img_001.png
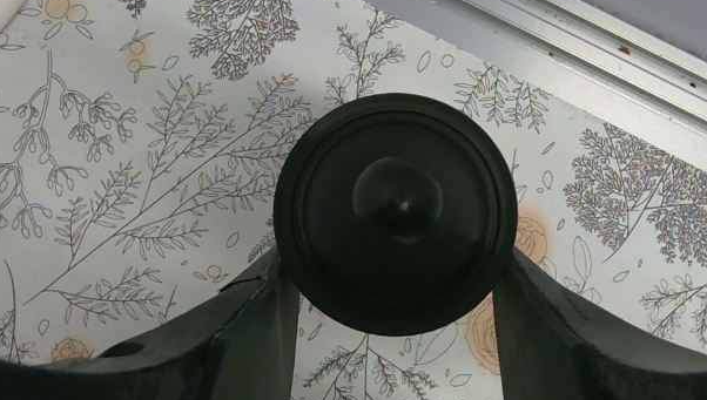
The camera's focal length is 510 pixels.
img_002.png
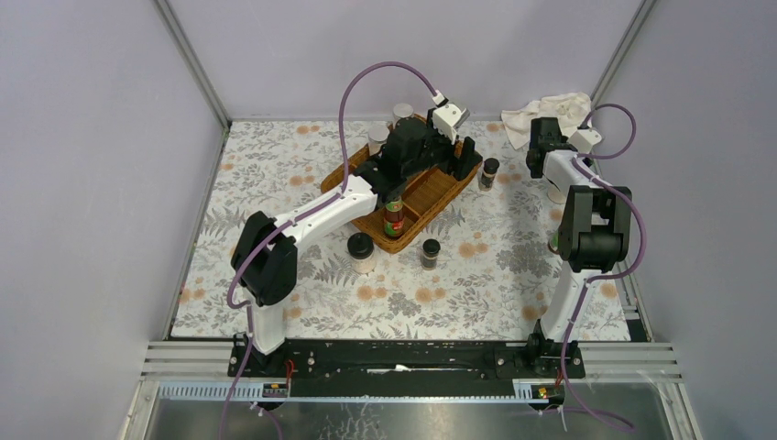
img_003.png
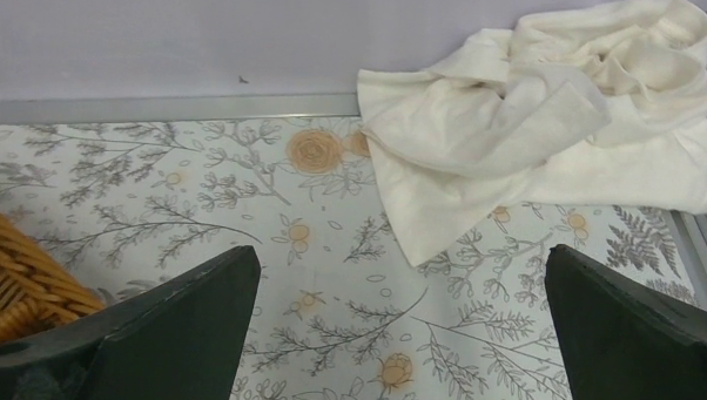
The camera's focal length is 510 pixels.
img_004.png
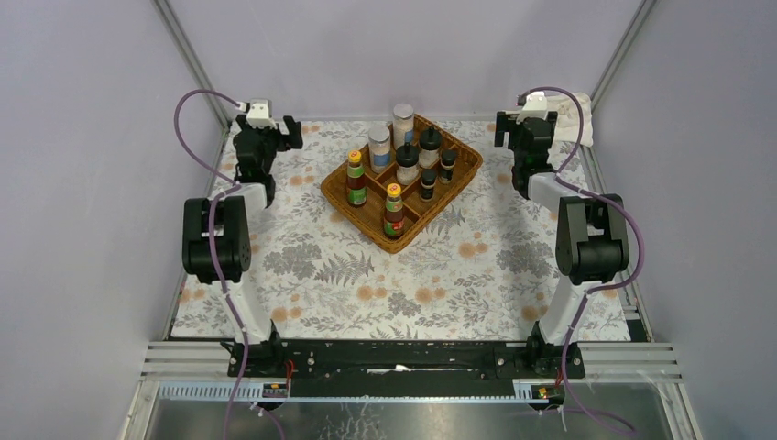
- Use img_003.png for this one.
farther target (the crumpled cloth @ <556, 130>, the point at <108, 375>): The crumpled cloth @ <556, 130>
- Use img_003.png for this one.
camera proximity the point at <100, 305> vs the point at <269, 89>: The point at <100, 305>
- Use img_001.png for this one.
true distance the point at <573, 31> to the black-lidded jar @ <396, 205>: 216 mm
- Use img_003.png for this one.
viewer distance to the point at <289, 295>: 317 mm
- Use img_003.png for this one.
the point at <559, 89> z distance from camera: 264 mm
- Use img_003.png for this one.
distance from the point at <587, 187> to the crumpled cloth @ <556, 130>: 102 mm
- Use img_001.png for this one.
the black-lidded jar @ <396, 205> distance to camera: 105 mm
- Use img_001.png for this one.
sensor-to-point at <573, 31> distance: 265 mm
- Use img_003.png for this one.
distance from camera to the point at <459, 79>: 372 mm
